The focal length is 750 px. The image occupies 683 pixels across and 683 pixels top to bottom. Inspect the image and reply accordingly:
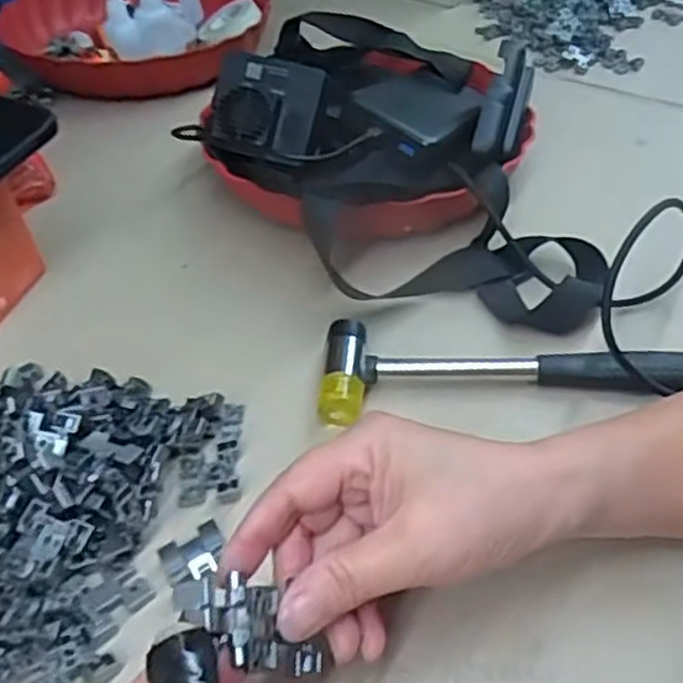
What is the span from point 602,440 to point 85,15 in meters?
0.757

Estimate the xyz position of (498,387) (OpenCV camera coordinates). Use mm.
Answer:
(89, 25, 421)

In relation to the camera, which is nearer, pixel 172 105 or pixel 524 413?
pixel 524 413

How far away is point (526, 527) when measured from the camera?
0.284 meters

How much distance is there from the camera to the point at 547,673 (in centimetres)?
31.5

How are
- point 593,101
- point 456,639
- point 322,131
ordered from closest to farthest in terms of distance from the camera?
1. point 456,639
2. point 322,131
3. point 593,101

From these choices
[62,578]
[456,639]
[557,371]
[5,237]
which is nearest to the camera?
[456,639]

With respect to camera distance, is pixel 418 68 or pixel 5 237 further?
pixel 418 68

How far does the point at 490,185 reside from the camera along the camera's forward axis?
1.582ft

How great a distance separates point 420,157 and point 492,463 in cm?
25.7

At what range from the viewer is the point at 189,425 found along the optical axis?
0.406 meters

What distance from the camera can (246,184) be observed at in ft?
1.685

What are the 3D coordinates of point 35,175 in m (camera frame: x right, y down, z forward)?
(-0.222, -0.125, 0.587)

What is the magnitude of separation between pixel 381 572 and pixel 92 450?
17.7cm

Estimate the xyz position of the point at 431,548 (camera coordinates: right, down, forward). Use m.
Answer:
(0.034, 0.074, 0.278)

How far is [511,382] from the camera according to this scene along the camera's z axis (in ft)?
1.376

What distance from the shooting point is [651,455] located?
0.305 metres

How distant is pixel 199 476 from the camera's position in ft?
1.315

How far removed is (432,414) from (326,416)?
60mm

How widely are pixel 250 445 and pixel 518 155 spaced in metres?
0.272

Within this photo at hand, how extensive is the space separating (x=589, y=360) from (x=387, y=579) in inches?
7.62

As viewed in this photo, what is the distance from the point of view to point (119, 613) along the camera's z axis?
35.5cm

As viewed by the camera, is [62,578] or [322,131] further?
[322,131]
